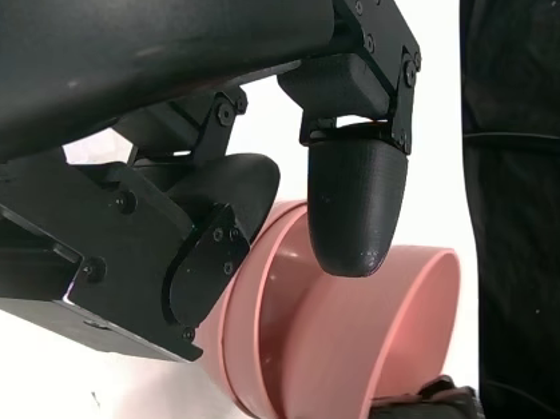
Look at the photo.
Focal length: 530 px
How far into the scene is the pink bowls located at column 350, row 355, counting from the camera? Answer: 20.5 centimeters
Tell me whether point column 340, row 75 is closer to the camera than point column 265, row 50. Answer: No
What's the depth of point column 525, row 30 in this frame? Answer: 74.1 centimeters
